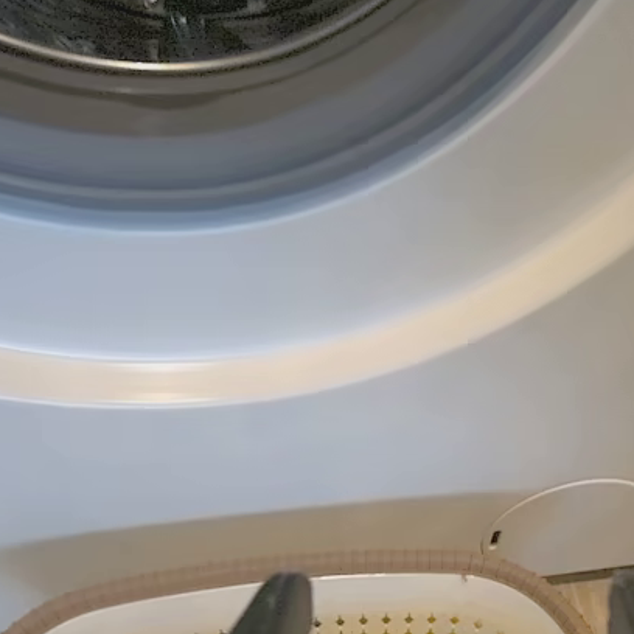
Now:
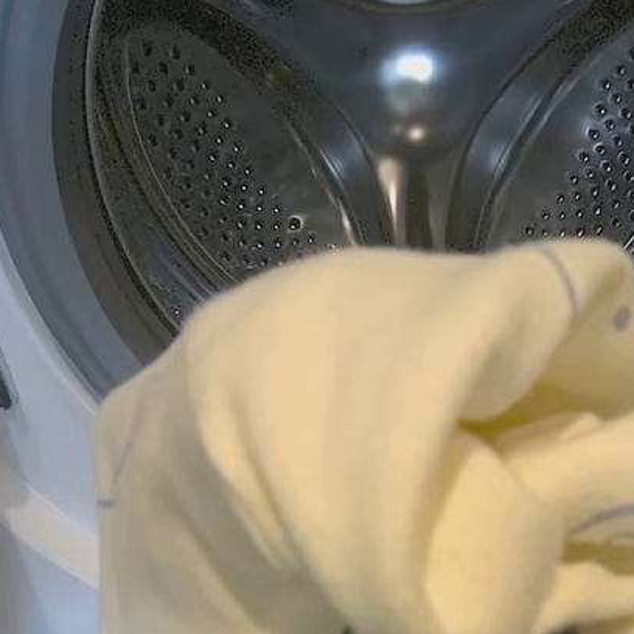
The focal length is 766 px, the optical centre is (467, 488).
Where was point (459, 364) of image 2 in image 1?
moved
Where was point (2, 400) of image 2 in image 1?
out of view
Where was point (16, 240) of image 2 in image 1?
out of view
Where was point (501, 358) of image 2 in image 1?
moved
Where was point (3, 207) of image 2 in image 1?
out of view
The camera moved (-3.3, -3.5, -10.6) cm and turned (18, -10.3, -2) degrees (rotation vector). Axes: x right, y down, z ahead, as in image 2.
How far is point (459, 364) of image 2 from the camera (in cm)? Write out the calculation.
Same point in image 1: it moved, so can't triangulate
Depth by eye ≈ 8.2 cm
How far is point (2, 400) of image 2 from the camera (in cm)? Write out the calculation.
Same point in image 1: out of view, so can't triangulate
Depth by eye ≈ 34.2 cm
